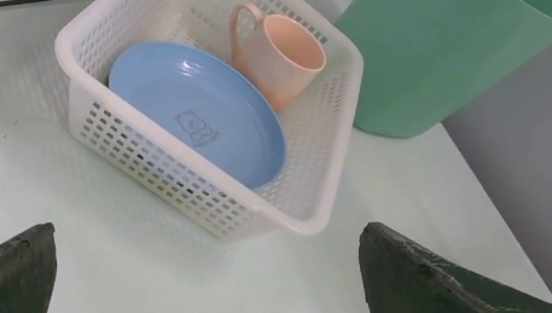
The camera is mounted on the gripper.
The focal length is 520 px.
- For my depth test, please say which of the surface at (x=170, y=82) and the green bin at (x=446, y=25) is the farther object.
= green bin at (x=446, y=25)
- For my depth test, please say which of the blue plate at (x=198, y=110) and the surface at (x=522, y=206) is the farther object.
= surface at (x=522, y=206)
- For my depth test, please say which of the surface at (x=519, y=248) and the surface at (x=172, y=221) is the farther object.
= surface at (x=519, y=248)
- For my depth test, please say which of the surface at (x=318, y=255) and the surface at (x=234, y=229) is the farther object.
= surface at (x=318, y=255)
